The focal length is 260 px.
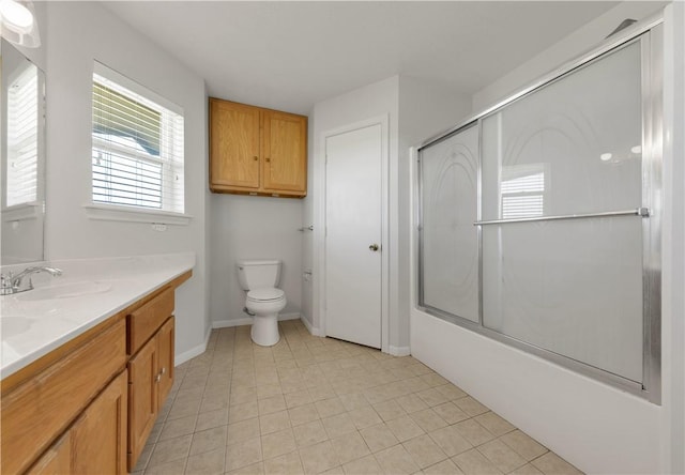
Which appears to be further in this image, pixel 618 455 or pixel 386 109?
pixel 386 109

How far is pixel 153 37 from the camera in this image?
5.96 ft

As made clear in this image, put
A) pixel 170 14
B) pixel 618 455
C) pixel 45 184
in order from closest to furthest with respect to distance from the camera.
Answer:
pixel 618 455, pixel 45 184, pixel 170 14

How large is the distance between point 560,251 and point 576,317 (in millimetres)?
309

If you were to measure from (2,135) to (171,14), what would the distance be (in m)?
1.13

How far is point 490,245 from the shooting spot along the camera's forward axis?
1663mm

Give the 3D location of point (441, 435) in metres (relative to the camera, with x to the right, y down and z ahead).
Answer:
(0.51, 1.02, 1.35)

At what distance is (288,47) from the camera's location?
191 centimetres

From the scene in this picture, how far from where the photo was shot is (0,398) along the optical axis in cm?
45

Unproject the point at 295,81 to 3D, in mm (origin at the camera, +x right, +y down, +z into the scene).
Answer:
(-410, -1372, 2330)

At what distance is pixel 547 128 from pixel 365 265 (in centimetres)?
158

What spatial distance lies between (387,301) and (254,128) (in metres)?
2.14

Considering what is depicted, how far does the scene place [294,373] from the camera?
1.95 metres

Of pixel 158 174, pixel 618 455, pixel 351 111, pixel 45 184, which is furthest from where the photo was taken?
pixel 351 111

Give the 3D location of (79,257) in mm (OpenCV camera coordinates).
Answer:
(-1462, 110, 1472)

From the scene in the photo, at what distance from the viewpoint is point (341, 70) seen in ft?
7.14

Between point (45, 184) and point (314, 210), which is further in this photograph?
point (314, 210)

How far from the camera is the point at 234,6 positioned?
1559mm

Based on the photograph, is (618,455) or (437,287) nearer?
(618,455)

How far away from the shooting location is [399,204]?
7.46ft

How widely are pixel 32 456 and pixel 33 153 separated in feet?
4.63

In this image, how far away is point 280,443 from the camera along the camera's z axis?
51.1 inches

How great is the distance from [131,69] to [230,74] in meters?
0.71
